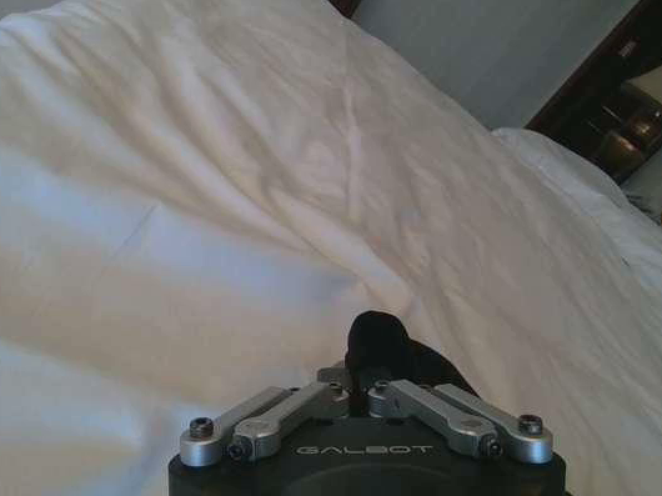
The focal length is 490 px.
the spot at (440, 186) distance from viewpoint - 0.62 metres.
estimated depth of the spot at (502, 63) - 3.41 metres.
the spot at (14, 304) distance from lens - 0.18 metres.
